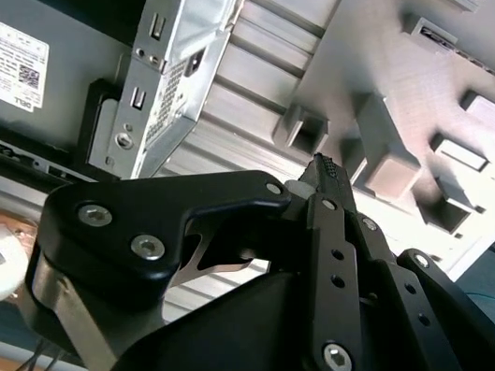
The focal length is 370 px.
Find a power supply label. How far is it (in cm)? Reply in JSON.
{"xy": [23, 54], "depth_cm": 19.1}
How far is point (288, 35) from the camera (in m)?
0.325
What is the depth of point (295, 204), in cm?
12.5
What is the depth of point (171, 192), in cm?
9.4
